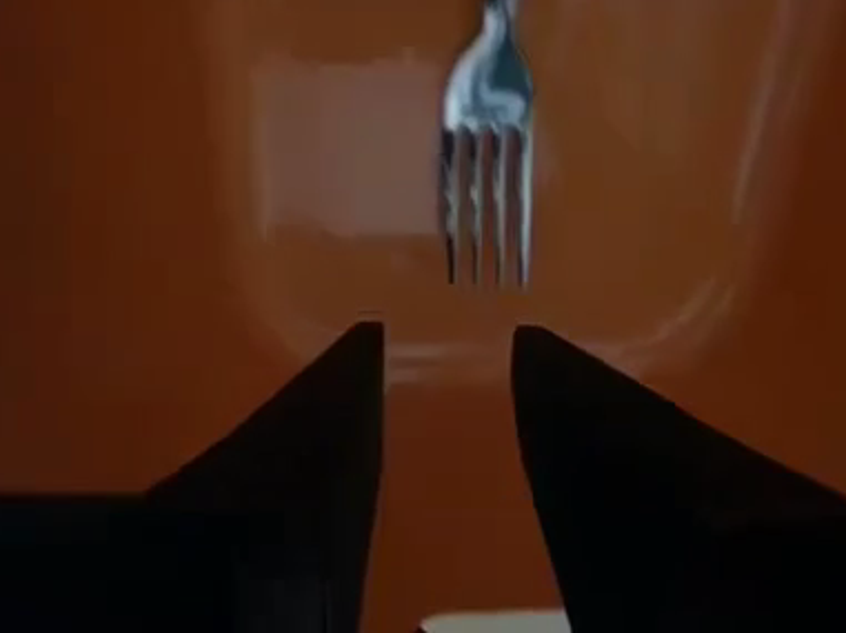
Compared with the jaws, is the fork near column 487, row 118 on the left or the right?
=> Right
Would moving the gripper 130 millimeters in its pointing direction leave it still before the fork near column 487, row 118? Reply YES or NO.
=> NO
